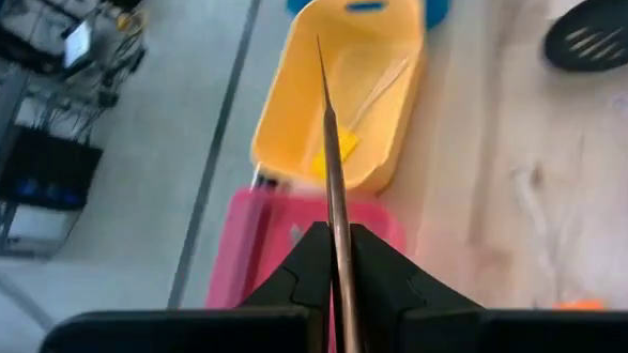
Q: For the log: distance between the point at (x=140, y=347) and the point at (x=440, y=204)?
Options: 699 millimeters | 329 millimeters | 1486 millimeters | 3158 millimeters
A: 329 millimeters
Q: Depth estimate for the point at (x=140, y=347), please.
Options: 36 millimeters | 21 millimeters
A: 36 millimeters
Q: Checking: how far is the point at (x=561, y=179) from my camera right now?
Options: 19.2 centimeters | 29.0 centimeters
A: 29.0 centimeters
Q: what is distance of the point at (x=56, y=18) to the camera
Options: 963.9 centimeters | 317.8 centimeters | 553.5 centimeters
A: 317.8 centimeters
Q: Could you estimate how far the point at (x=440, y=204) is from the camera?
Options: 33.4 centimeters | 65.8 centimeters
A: 33.4 centimeters
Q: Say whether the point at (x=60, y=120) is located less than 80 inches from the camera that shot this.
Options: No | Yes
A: No
